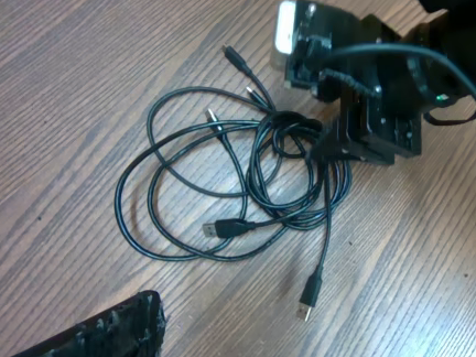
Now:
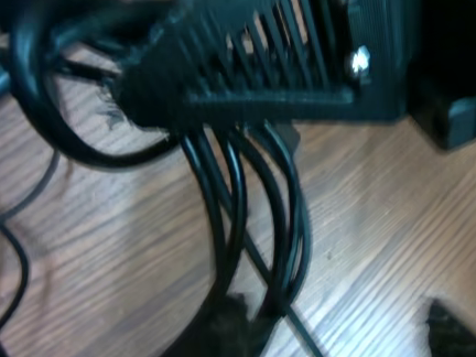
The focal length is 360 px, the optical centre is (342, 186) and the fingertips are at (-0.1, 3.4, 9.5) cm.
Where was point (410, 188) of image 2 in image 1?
[408, 171]
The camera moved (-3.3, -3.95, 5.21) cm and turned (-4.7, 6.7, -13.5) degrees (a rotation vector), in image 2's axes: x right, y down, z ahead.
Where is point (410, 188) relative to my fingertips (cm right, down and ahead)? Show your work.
In image 1: (408, 171)
Lens distortion: small
Corrected for the turn = (408, 171) rotated by (4.7, -6.7, 13.5) degrees = (371, 153)
Disparity in x = 371 - 410 = -39 px
Pixels from centre = 371 - 342 = 29 px
Depth = (focal length · move right - pixels from centre · move ahead) / disparity = (360 · (-3.3) - 29 · 5.21) / (-39) = (-1188 - 151.09) / (-39) = -1339.09 / (-39) = 34.3 cm
Right of the camera = (x - centre x) · depth / focal length = (410 - 342) · 34.3 / 360 = 6.5 cm
Down from the camera = (y - centre y) · depth / focal length = (188 - 186) · 34.3 / 360 = 0.2 cm
Offset = (right, down, depth) - fingertips = (6.5, 0.2, 34.3) - (-0.1, 3.4, 9.5) = (6.6, -3.2, 24.8) cm
Between the fingers? no
